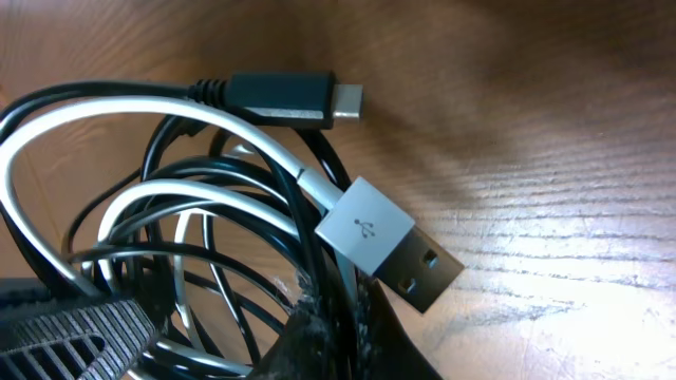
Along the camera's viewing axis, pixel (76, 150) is 48.5 cm out.
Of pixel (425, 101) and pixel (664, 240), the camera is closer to pixel (664, 240).
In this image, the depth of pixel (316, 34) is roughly 18.4 cm.
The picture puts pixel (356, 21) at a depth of 16.7 cm.
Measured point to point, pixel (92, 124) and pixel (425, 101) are 43.1 cm apart.
